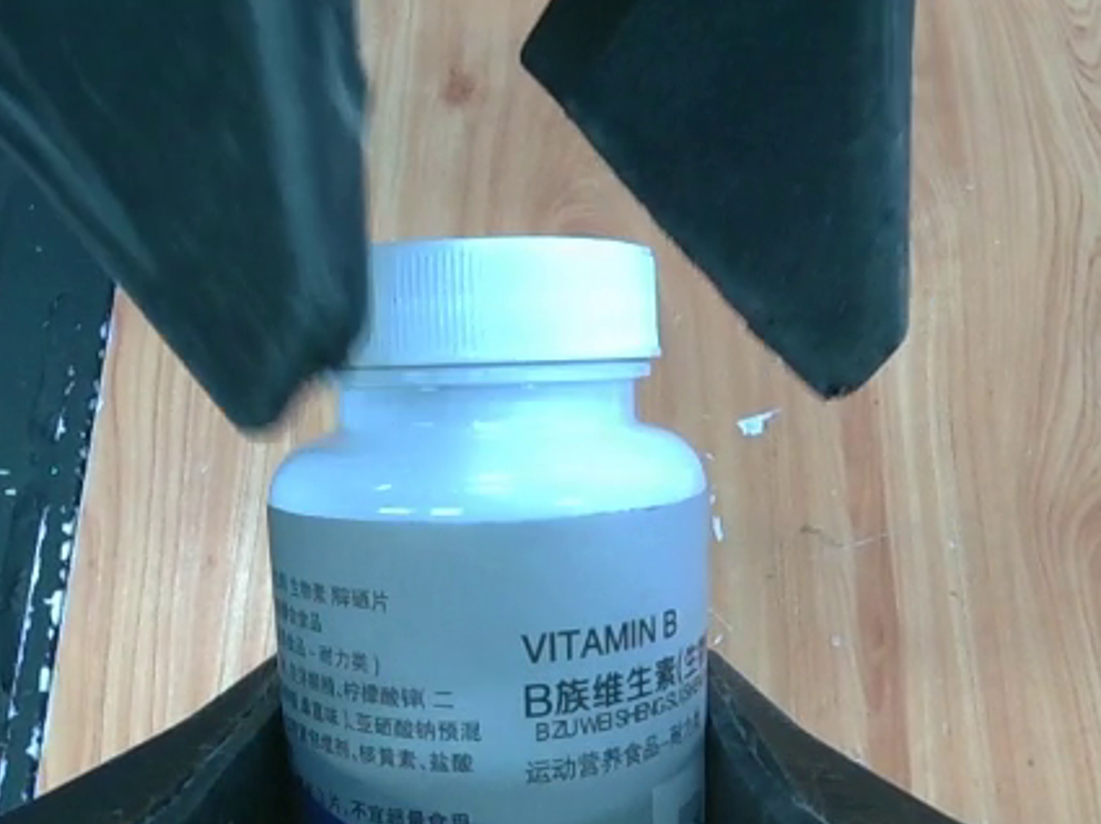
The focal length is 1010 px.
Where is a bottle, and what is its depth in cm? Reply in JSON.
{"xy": [490, 545], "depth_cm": 9.4}
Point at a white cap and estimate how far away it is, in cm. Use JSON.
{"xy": [501, 299], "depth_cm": 9.6}
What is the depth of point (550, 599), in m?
0.095
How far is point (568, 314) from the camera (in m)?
0.098
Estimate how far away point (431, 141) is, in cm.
38.0
